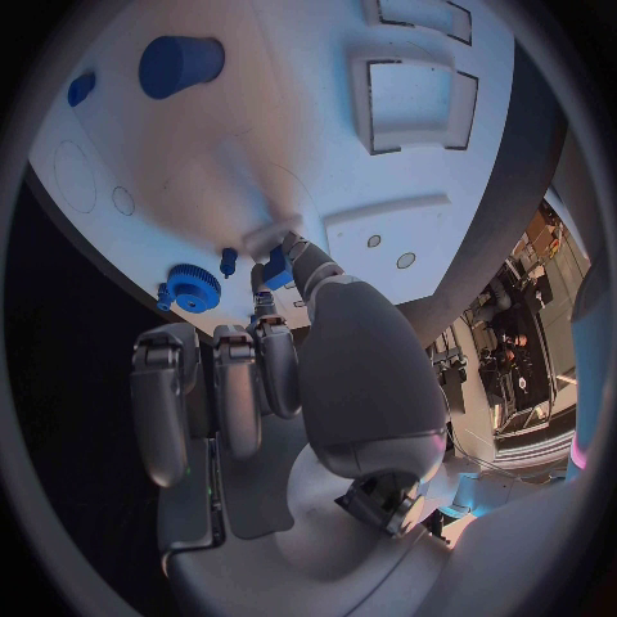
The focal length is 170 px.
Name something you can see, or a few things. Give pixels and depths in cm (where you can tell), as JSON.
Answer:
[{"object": "blue gear", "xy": [194, 287], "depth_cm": 15.9}, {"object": "board", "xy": [257, 154], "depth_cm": 9.1}, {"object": "thick blue cylinder", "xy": [179, 62]}, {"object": "small blue peg", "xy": [226, 264], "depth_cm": 14.2}]

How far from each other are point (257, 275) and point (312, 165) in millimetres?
84

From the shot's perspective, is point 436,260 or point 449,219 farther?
point 436,260

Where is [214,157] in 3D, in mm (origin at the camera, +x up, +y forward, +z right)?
(76, 86, -57)

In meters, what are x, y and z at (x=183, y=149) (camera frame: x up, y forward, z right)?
(0.079, 0.075, -0.075)

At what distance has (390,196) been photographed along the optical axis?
11.8 centimetres

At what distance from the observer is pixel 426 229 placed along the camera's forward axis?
13.4cm

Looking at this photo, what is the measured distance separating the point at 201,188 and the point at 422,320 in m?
0.432

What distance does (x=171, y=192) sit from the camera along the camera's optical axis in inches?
3.71

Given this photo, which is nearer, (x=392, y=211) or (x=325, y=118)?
(x=325, y=118)

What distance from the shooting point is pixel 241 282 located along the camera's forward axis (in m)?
0.185

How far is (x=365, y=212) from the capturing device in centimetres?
12.6

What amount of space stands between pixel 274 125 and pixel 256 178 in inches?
1.25

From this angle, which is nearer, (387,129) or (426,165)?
(387,129)

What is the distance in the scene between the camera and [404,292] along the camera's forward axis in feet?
0.732

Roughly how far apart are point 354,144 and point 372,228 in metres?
0.059

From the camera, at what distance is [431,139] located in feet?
0.222

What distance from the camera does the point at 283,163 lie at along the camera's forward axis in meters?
0.098
